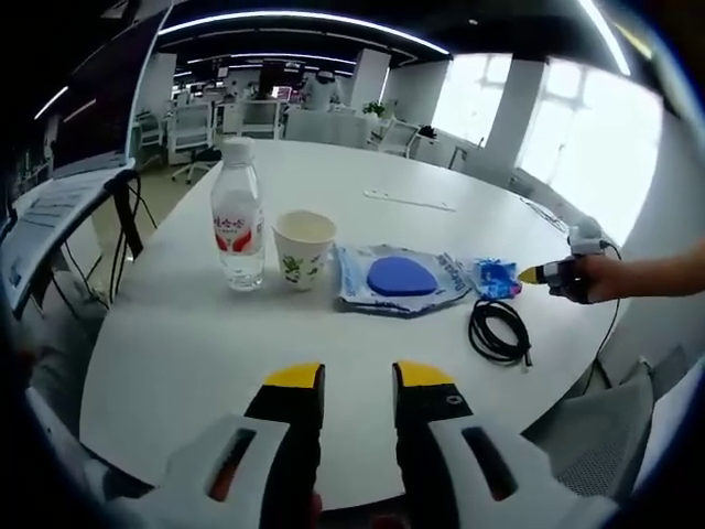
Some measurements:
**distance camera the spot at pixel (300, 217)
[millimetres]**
281 mm

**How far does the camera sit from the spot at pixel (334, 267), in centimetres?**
33.9 cm

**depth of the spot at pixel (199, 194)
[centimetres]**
42.7 cm

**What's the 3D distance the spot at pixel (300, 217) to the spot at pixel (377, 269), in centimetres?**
13.1 cm

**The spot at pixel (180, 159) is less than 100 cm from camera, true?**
no

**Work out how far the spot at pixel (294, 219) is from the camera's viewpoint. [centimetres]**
27.9 cm

